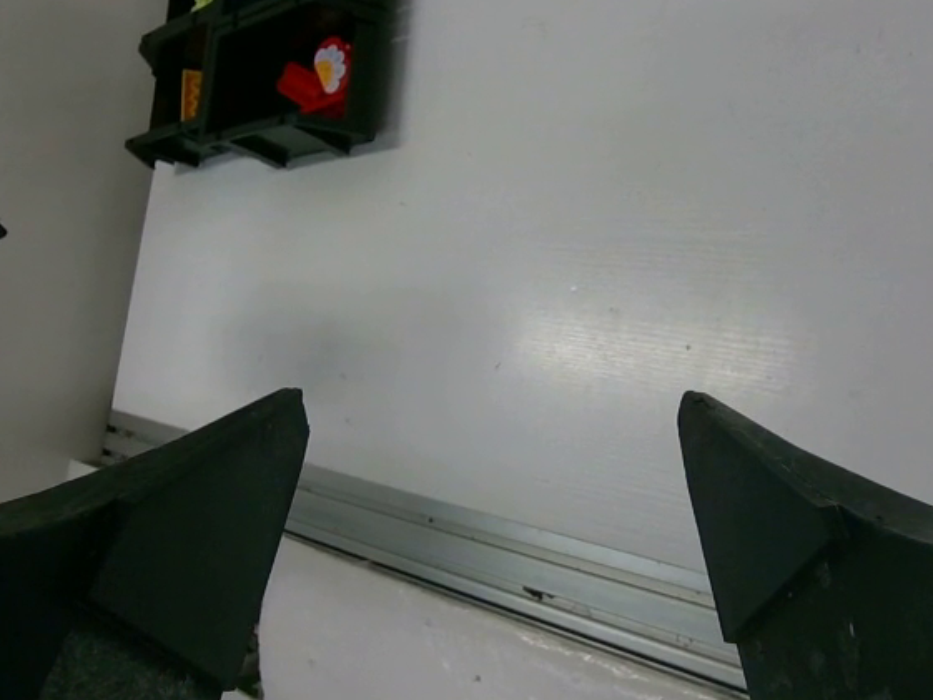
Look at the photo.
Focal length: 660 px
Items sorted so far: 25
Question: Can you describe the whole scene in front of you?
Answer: I'm looking down at a mostly empty white surface with a metal rail running along its lower edge. A dark compartmented tray holding a few small colourful items sits at the upper left. My two dark gripper fingers reach in from the lower left and lower right.

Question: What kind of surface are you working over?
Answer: A white tabletop

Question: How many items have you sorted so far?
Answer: 25 items

Question: How far is the fingertip position from the metal rail near (x=518, y=569)? I need it in inches. Round it.
Answer: about 14 inches

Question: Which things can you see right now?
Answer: I can see a dark divided tray, a red item with a white and yellow part, a small orange-yellow item, a metal rail and my gripper fingers.

